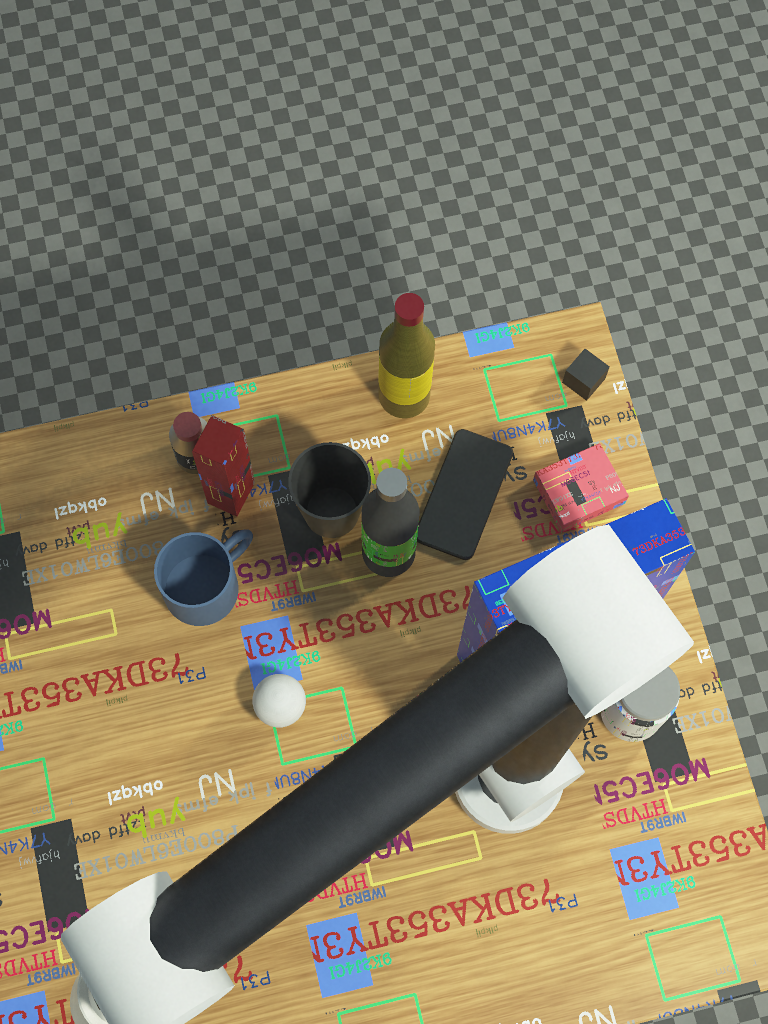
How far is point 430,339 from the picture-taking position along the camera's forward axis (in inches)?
65.54

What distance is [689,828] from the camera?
5.437ft

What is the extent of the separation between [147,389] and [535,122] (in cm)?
84.1

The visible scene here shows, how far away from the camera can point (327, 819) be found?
3.465 feet

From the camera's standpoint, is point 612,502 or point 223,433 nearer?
point 223,433

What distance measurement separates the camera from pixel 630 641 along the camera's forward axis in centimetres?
99.5

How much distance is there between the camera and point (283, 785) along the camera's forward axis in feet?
5.470

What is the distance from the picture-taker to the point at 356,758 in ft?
3.479

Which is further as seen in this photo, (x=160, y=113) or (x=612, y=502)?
(x=160, y=113)

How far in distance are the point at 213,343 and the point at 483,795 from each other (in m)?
1.229

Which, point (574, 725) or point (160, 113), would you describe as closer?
point (574, 725)

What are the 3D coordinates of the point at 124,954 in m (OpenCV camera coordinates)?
(-0.180, 0.306, 1.085)

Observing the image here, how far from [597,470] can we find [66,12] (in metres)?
1.613

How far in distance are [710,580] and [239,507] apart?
3.401 feet

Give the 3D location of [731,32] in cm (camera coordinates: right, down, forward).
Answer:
(63.1, -87.1, 284.8)

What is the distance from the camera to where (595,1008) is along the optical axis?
5.246 feet

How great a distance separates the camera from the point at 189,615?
5.509 ft
